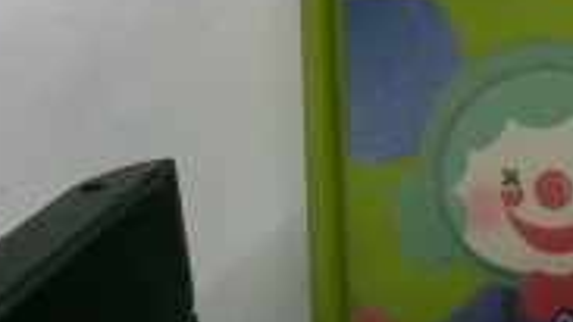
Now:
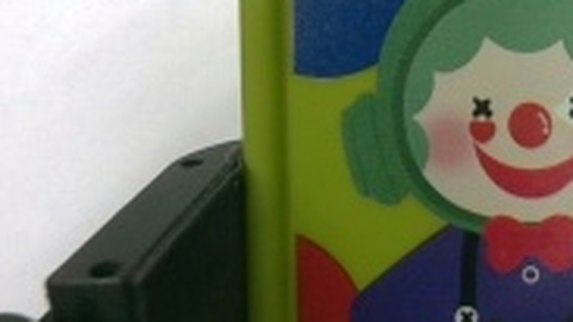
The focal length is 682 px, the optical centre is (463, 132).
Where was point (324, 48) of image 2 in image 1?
moved
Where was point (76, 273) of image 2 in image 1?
on the gripper
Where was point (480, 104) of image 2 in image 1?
moved
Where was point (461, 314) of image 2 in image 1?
moved
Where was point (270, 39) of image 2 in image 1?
moved
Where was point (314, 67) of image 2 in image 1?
moved
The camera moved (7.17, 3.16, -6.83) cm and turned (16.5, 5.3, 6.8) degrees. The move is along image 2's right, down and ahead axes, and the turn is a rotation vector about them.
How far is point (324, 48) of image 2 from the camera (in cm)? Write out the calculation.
In image 1: it moved, so can't triangulate
Estimated depth ~ 8.2 cm
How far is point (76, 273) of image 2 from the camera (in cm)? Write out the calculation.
In image 1: it moves with the camera, so can't triangulate
Estimated depth ~ 6.2 cm
